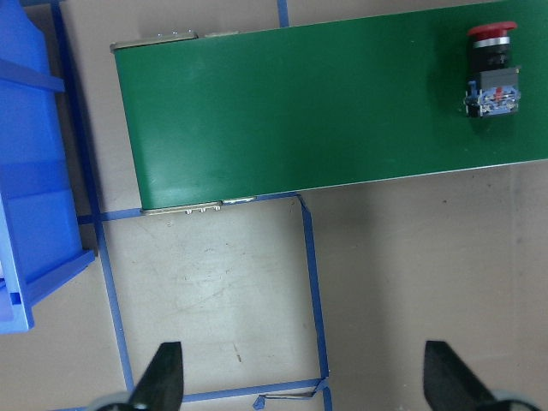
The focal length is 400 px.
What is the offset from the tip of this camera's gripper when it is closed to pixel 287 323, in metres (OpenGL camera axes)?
(0.001, -0.083, -0.319)

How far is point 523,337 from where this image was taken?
0.49 m

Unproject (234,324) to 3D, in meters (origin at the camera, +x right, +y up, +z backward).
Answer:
(-0.051, -0.141, -0.479)

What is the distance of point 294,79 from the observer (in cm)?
37.1

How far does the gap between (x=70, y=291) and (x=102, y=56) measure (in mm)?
272

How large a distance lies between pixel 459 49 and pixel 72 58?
397 mm

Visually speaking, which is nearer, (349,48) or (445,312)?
(349,48)

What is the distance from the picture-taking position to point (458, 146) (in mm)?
381

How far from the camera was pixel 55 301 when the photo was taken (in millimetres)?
471

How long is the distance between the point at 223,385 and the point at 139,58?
1.259 ft

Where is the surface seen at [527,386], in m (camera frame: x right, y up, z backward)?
(0.317, -0.226, -0.497)

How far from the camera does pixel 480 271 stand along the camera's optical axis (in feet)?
1.55

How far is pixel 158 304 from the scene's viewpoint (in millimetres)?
474

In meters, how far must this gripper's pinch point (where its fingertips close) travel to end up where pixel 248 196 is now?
0.24

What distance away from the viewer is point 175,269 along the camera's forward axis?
18.39 inches

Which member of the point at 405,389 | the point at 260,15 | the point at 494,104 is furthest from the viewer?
the point at 405,389

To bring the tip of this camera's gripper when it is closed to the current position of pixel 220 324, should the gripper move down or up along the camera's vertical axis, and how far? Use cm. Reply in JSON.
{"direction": "down", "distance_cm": 8.4}

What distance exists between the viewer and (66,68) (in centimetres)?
43.1

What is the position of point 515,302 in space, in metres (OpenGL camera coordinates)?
(0.291, -0.116, -0.480)

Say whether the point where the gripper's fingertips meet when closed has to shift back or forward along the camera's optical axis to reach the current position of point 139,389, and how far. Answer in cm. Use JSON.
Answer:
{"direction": "back", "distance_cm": 4.8}

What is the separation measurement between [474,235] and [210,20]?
386mm

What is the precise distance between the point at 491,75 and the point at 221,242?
1.051 feet

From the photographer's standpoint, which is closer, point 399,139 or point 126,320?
point 399,139

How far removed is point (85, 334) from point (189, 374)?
0.14 meters

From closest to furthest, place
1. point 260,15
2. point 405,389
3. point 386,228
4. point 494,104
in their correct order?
point 494,104
point 260,15
point 386,228
point 405,389

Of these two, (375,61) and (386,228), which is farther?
(386,228)

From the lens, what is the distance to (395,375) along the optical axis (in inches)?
19.40
